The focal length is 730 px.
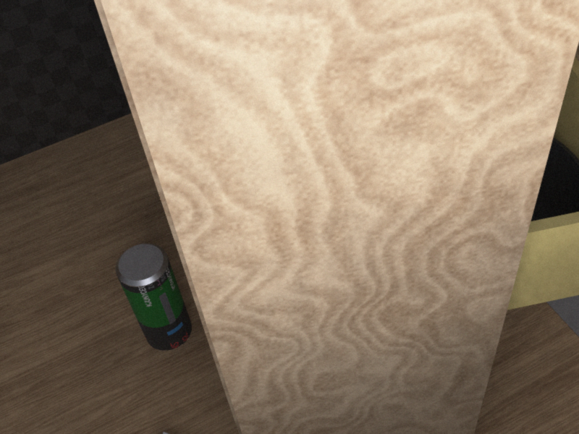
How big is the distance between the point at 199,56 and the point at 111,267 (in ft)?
2.174

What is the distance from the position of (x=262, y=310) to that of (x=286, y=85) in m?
0.154

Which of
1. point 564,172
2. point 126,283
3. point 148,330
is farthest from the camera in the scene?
point 148,330

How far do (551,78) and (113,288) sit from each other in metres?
0.663

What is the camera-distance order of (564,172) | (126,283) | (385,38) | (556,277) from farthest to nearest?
1. (126,283)
2. (564,172)
3. (556,277)
4. (385,38)

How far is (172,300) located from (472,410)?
13.05 inches

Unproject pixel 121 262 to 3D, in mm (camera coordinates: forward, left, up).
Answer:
(723, 167, -45)

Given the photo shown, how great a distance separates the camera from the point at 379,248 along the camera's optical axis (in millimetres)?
375

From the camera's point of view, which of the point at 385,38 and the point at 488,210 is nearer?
the point at 385,38

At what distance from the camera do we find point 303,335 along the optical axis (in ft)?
1.394

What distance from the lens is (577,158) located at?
21.54 inches

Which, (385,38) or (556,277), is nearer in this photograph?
(385,38)

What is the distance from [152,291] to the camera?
71.8 centimetres

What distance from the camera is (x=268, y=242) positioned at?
35.4 cm

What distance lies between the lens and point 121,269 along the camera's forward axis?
0.717m

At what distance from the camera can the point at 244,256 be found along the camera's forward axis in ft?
1.177

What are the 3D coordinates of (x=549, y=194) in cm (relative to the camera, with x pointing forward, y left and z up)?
(54.7, -19.5, 1.7)

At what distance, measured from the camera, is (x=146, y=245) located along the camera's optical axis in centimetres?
73.4

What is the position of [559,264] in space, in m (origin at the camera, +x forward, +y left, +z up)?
(0.470, -0.174, -0.031)

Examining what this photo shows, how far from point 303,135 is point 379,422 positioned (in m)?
0.305

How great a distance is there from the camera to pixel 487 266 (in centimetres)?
40.6

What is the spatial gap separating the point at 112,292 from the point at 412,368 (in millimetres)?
482
